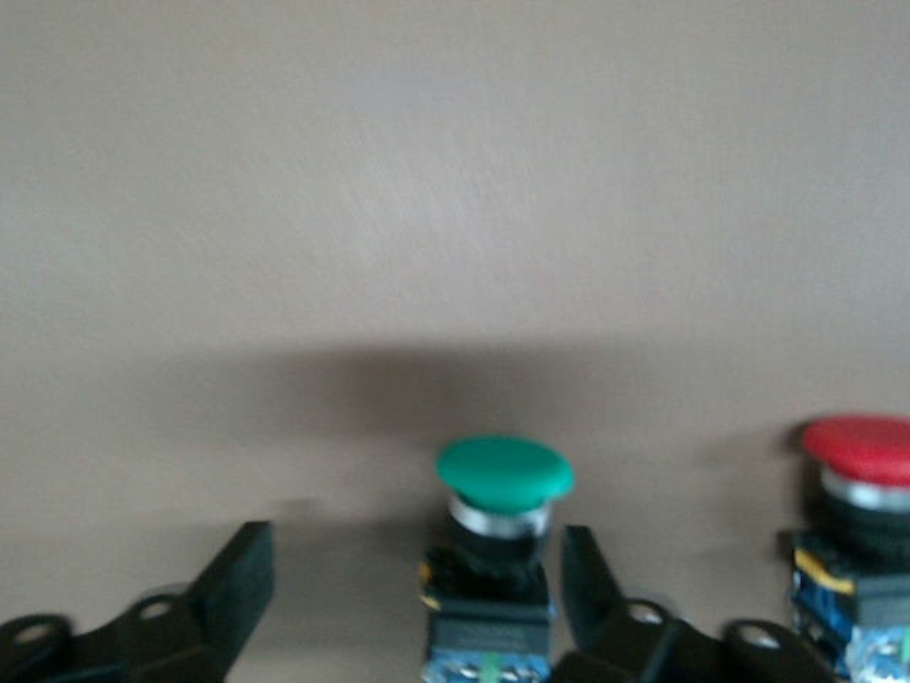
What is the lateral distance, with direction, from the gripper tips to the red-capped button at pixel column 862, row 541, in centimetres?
Right 12.7 centimetres.

